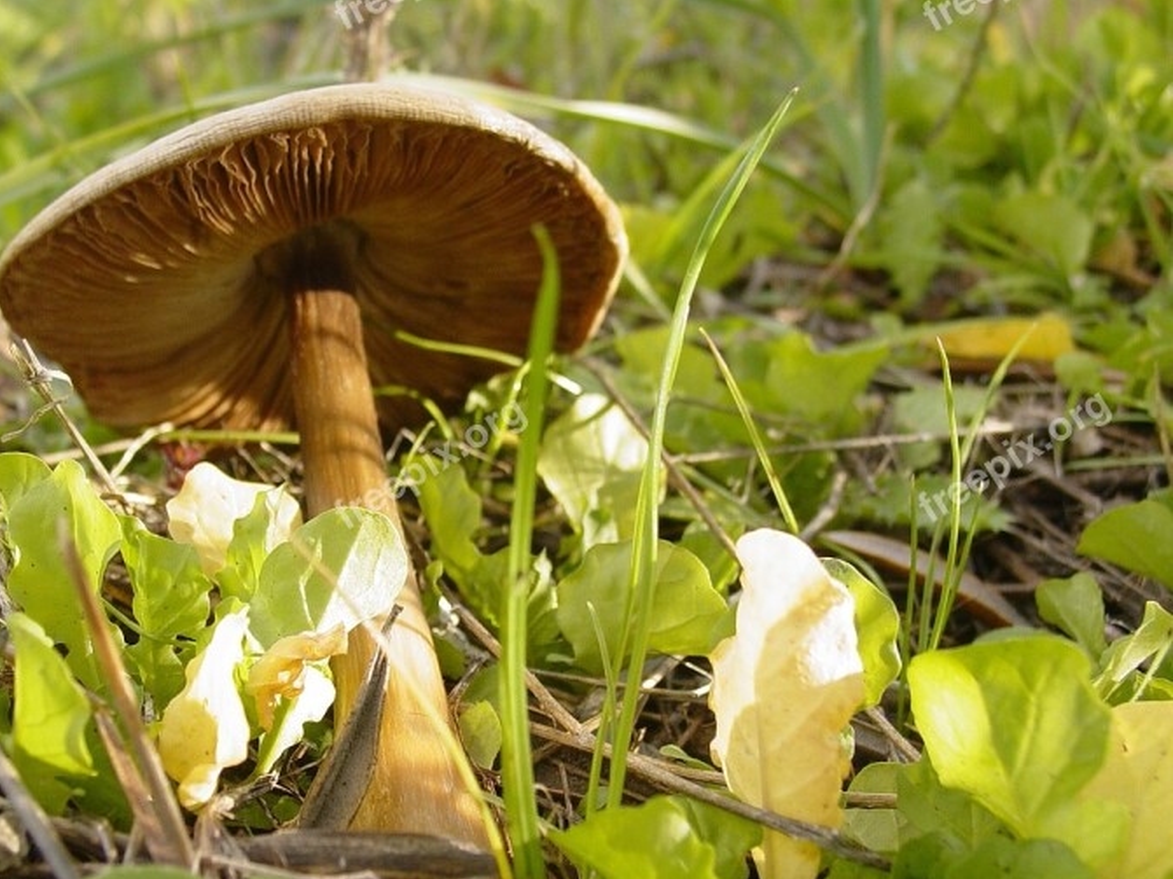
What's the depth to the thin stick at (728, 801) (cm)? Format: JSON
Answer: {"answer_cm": 17.1}
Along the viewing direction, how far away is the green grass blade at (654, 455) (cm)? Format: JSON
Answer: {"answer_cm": 17.2}
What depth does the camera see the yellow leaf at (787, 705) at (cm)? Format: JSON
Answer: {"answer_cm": 16.9}
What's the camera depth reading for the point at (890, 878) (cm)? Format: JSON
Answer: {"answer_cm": 16.4}
